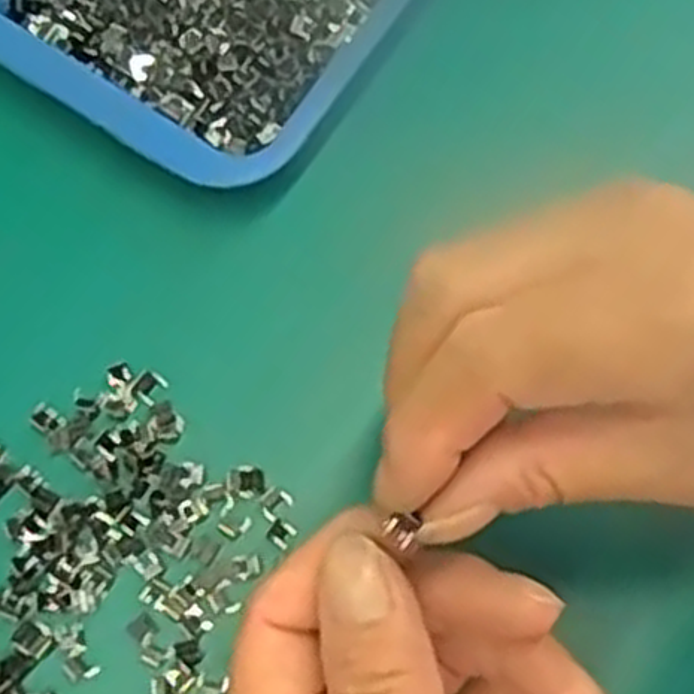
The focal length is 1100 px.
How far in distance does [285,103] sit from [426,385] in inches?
5.87

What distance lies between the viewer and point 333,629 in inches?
8.73

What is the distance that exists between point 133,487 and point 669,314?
16.6 cm

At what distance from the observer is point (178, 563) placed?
30.1 cm

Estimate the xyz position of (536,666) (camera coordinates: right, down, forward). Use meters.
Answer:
(0.041, 0.069, 0.237)

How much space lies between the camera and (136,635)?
0.298 m

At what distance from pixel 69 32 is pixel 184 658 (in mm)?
187

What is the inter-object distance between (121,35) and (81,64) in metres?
0.015

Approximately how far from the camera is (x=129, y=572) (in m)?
0.301

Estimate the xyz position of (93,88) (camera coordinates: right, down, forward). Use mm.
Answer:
(-75, -77, 324)

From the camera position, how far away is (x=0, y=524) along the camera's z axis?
307 mm

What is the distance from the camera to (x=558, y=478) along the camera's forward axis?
220 mm

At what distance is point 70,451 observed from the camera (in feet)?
1.024

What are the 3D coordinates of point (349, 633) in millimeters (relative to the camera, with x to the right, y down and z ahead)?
(1, 57, 220)

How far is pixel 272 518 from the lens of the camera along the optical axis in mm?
305

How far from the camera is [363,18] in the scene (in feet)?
1.090

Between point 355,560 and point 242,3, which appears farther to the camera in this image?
point 242,3

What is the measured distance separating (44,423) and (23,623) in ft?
0.181

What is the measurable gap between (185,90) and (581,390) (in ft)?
0.563

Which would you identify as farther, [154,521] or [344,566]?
[154,521]

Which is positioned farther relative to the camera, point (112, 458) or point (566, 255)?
point (112, 458)
